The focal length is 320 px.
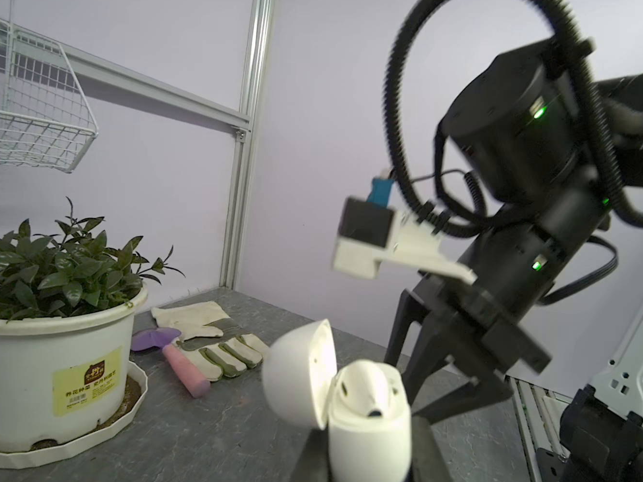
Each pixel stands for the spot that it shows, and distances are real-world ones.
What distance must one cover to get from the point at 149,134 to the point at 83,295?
39.5 cm

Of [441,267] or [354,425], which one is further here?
[441,267]

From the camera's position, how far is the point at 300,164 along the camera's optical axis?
2.703ft

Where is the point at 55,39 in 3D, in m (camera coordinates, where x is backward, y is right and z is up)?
(-0.497, -0.353, 0.252)

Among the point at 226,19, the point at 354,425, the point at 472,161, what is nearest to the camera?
the point at 354,425

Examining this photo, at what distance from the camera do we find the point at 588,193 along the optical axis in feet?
0.56

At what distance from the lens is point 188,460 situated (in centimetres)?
36.7

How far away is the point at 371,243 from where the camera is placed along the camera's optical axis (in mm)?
176

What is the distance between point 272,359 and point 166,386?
469 millimetres

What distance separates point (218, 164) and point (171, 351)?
0.45 metres

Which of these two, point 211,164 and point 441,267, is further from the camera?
point 211,164

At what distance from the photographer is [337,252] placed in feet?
0.60

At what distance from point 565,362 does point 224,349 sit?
67.8 centimetres

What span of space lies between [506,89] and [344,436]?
161mm

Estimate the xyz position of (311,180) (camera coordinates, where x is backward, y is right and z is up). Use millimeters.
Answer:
(-815, -18, 138)

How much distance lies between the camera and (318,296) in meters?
0.83

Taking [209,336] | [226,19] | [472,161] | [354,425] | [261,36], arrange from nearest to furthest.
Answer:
[354,425], [472,161], [209,336], [226,19], [261,36]

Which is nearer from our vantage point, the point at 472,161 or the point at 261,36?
the point at 472,161

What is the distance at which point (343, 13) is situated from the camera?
75.0 cm

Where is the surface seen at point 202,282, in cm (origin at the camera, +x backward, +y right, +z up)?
(-85.2, -29.0, -10.1)

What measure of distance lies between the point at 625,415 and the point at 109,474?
0.53 meters

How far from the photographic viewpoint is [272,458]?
0.38 meters

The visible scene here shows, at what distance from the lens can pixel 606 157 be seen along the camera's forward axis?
158 millimetres
